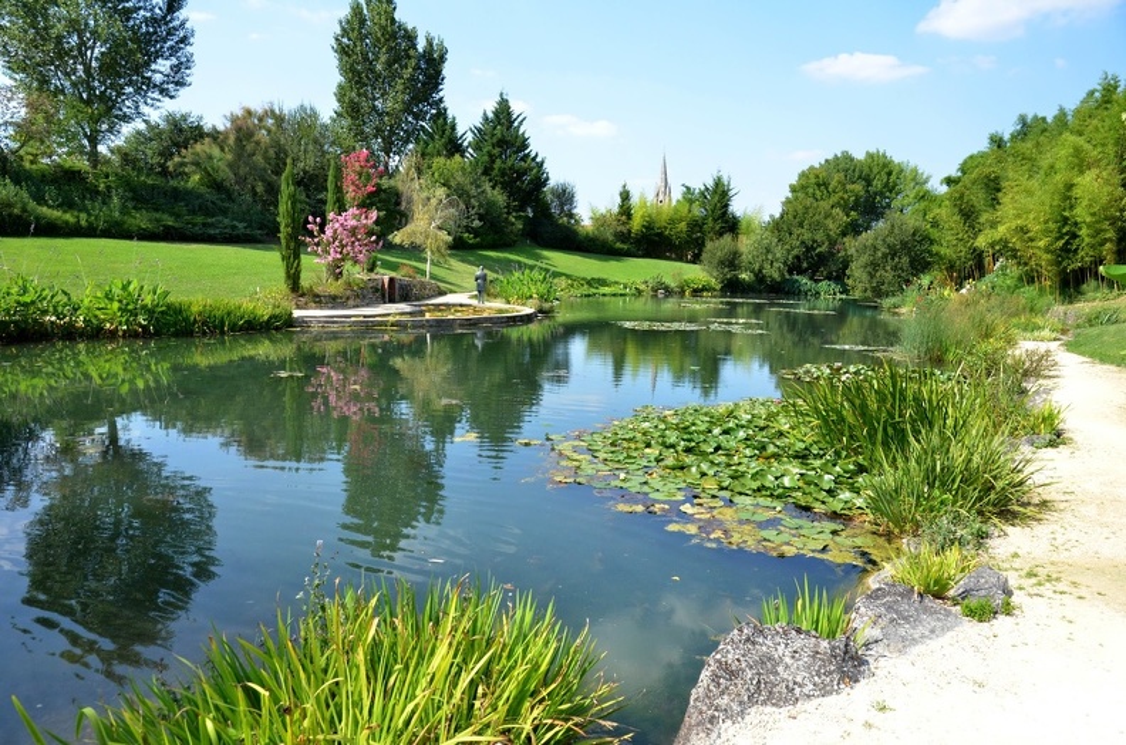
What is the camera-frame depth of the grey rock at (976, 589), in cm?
395.7
